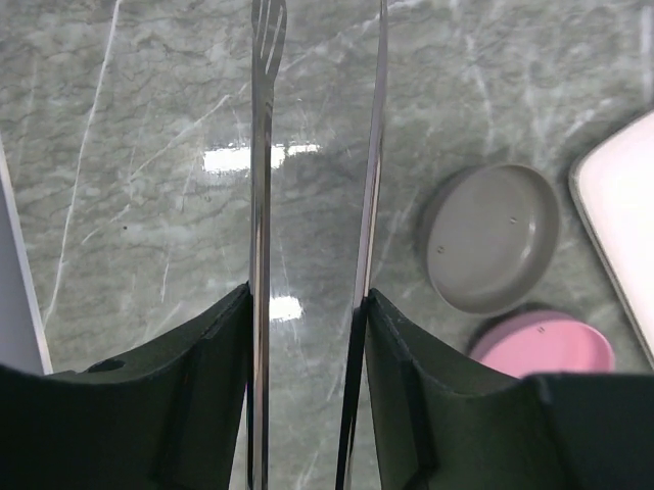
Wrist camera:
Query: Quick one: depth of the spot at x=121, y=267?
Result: 29.7 cm
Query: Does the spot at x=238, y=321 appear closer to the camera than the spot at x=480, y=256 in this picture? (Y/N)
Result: Y
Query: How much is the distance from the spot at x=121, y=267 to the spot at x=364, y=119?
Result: 21.0 cm
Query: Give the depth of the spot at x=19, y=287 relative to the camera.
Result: 29.8 cm
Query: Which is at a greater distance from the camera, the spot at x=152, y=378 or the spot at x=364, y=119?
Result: the spot at x=364, y=119
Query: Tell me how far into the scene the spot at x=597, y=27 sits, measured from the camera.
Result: 28.5 cm
